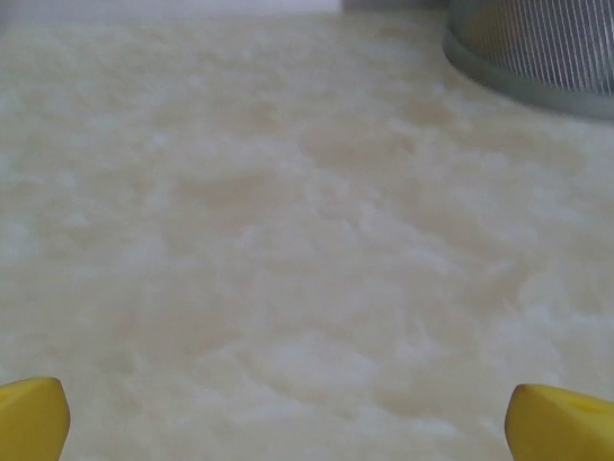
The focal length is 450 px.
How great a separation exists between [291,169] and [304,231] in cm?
5.1

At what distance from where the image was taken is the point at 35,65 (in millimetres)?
354

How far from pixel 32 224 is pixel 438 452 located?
0.214 m

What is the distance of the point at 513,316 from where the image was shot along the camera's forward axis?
0.614 feet

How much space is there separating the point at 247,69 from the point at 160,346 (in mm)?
248

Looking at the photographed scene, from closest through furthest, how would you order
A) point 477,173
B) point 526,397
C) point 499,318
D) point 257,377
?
point 526,397 → point 257,377 → point 499,318 → point 477,173

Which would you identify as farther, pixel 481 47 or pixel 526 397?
pixel 481 47

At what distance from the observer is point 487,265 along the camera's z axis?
0.679 feet

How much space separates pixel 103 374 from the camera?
0.534 feet

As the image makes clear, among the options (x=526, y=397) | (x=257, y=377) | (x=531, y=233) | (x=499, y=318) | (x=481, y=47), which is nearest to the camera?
(x=526, y=397)

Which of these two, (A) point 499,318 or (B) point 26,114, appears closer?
(A) point 499,318

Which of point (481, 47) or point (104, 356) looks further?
point (481, 47)

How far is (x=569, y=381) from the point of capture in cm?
16.7

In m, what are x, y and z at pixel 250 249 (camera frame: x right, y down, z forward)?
(-0.027, 0.009, 0.211)

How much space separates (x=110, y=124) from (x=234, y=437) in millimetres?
228

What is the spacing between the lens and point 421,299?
0.192 m

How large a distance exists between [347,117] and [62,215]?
0.606ft

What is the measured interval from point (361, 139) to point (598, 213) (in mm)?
134

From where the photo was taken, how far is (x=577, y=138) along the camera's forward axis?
0.286 meters

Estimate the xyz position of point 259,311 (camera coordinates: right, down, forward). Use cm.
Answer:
(-2.0, 3.4, 18.6)

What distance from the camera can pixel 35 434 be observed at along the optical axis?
0.079m

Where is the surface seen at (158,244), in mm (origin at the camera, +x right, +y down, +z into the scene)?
(-73, 7, 213)

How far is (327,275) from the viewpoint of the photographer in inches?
7.91
